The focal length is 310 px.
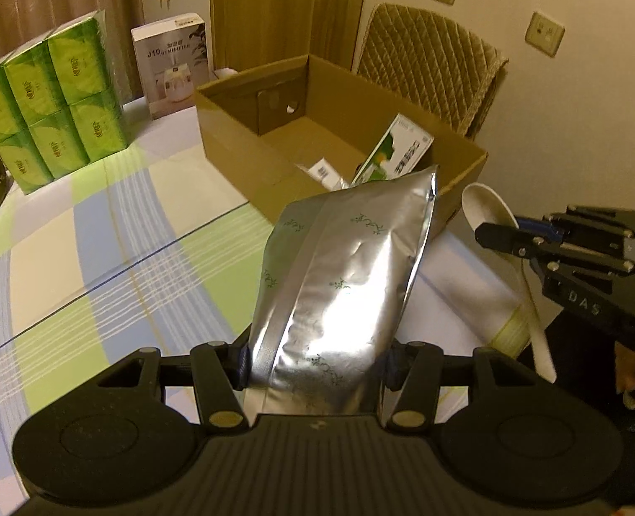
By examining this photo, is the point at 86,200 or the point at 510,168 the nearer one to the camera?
the point at 86,200

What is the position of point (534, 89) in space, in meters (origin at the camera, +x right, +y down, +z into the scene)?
(0.526, -0.408, 0.540)

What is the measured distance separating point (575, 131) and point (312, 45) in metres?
0.765

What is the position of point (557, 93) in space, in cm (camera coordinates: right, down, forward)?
(56.5, -38.6, 49.6)

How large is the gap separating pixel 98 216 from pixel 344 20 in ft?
2.893

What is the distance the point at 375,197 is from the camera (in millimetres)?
131

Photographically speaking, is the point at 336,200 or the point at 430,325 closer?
the point at 336,200

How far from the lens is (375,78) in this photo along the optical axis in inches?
32.30

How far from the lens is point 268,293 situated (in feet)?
0.425

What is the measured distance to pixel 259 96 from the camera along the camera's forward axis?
1.442 feet

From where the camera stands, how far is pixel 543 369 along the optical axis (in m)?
0.172

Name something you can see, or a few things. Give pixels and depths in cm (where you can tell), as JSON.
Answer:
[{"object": "open cardboard box", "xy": [462, 163]}, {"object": "white humidifier box", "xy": [172, 63], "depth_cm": 45.1}, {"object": "spoon", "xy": [486, 209], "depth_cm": 19.4}, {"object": "silver foil pouch", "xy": [340, 280], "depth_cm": 12.1}]

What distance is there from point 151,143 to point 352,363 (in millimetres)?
543

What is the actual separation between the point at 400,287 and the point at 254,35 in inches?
31.66

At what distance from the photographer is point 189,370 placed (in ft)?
0.293

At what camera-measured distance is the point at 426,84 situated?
71.1 centimetres

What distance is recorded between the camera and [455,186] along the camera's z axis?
0.965 ft

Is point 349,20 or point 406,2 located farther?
point 349,20
